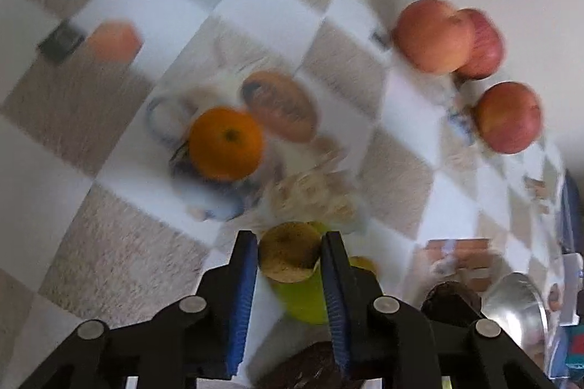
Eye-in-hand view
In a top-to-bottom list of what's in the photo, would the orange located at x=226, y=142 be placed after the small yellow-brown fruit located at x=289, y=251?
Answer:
no
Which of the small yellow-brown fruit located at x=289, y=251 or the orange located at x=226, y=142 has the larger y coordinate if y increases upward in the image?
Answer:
the orange
